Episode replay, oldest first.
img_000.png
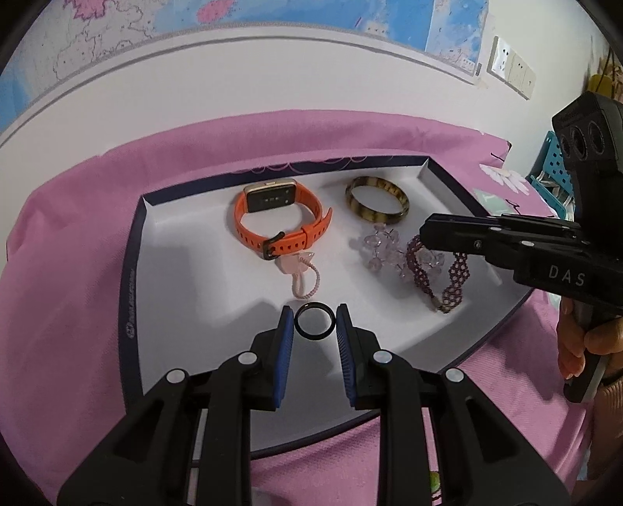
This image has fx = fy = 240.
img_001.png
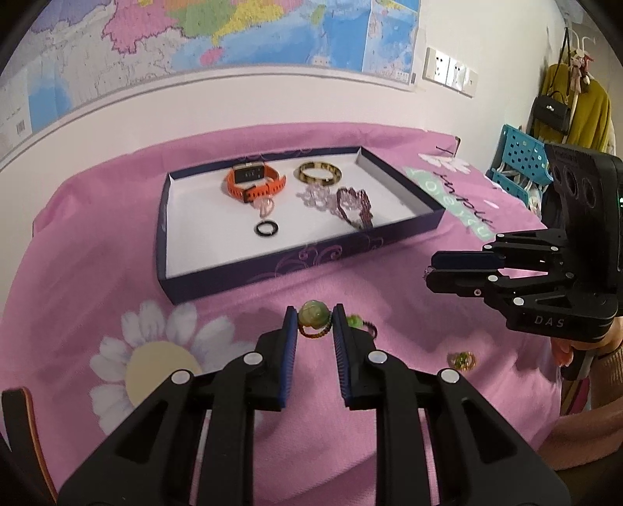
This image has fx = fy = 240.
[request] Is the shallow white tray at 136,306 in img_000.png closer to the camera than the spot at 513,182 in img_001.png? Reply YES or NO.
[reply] YES
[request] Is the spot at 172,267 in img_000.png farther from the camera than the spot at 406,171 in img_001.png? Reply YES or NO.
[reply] NO
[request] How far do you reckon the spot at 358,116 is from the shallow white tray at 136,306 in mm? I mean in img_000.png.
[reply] 313
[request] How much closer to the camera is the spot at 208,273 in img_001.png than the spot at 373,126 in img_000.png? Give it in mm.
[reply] 126
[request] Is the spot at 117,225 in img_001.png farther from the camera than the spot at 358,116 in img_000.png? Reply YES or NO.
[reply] NO
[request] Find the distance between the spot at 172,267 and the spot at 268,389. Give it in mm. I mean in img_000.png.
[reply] 123
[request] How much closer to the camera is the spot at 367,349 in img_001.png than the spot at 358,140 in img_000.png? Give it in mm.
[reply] 204
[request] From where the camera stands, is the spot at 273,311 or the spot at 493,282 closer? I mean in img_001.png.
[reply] spot at 493,282
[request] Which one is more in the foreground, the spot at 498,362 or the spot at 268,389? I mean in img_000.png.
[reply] spot at 268,389
